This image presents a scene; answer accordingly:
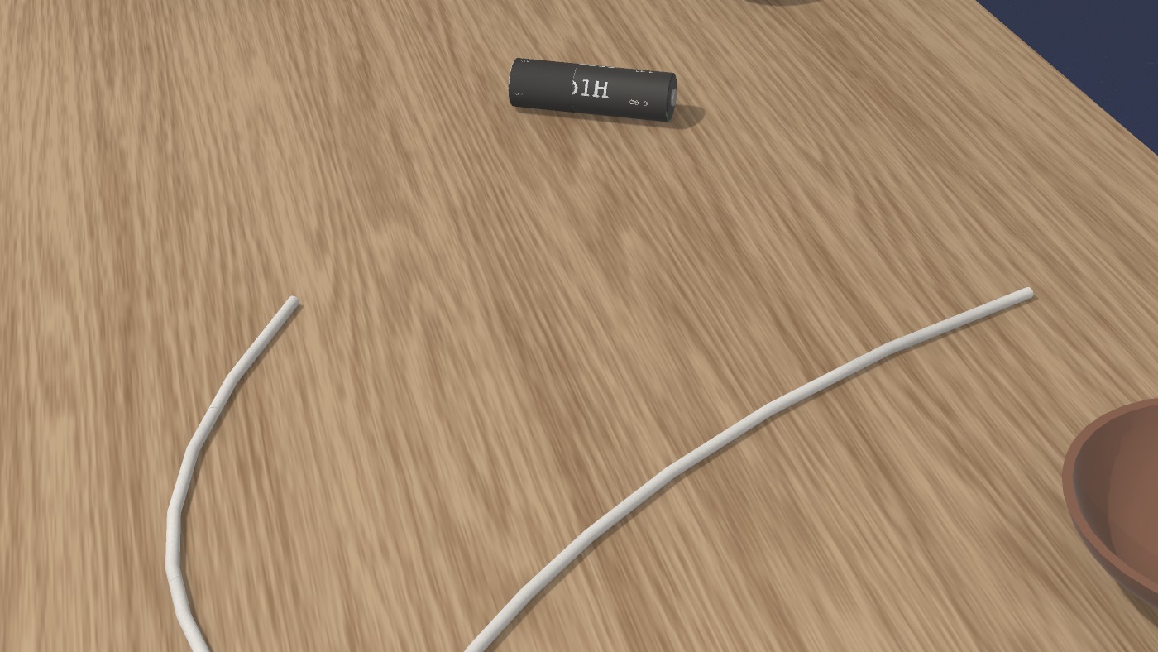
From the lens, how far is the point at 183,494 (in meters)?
0.485

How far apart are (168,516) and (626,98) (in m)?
0.283

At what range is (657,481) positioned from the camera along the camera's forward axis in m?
0.483

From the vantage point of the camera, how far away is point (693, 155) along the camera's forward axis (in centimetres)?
65.1

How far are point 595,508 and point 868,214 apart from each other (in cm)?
19.6

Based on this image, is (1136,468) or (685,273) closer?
(1136,468)

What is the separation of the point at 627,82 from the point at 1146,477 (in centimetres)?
28.5

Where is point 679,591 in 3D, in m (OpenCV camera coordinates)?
(0.029, 0.076, 0.451)

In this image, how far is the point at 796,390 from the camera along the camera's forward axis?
0.517 meters

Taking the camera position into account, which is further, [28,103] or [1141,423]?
[28,103]

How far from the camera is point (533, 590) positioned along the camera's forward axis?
44.8 cm

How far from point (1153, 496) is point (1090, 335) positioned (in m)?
0.088

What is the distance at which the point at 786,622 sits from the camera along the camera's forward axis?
17.32 inches

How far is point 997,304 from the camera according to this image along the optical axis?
554 mm

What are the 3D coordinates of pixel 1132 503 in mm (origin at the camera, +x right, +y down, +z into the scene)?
(165, 53, 468)

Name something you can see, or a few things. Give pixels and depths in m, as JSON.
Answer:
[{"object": "battery", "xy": [592, 89], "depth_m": 0.667}]

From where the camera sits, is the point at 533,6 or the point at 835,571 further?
the point at 533,6

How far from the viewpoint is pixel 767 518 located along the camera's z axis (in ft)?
1.556
